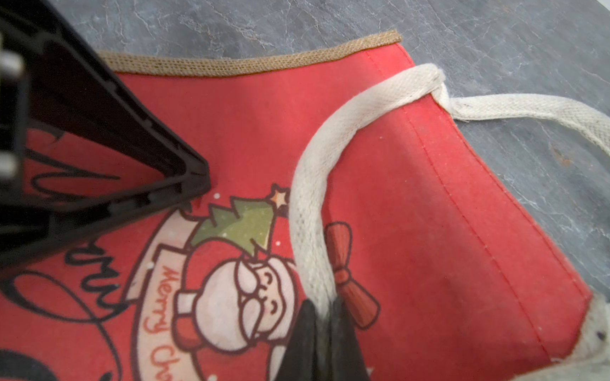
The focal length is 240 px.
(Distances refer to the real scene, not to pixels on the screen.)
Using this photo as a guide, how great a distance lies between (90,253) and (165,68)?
0.095 meters

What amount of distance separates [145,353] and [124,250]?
0.036m

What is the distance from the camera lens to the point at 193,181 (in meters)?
0.101

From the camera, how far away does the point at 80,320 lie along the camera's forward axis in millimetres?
89

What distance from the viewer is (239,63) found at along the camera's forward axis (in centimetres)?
14.7

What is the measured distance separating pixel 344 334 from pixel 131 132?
3.71 inches

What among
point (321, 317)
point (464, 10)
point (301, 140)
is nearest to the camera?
point (321, 317)

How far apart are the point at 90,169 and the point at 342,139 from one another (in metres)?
0.113

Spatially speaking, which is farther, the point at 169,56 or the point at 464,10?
the point at 464,10

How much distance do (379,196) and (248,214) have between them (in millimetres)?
65

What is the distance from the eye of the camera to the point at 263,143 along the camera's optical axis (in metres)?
0.126

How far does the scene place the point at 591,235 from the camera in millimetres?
139

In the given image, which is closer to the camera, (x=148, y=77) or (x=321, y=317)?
(x=321, y=317)

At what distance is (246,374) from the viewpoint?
8.9 centimetres

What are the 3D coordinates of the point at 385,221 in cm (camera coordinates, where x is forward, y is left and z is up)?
(11.7, -4.0, -1.4)

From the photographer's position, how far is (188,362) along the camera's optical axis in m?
0.089

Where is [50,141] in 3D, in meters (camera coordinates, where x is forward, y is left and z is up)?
(0.107, 0.106, 0.019)

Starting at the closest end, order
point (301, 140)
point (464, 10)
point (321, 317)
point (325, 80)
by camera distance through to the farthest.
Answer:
point (321, 317)
point (301, 140)
point (325, 80)
point (464, 10)

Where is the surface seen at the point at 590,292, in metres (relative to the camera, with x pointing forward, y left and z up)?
(0.112, -0.143, -0.048)

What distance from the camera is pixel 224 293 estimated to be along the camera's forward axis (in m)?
0.097

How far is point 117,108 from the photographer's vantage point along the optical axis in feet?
0.256

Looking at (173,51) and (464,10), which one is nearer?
(173,51)

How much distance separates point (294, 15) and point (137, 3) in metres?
0.110
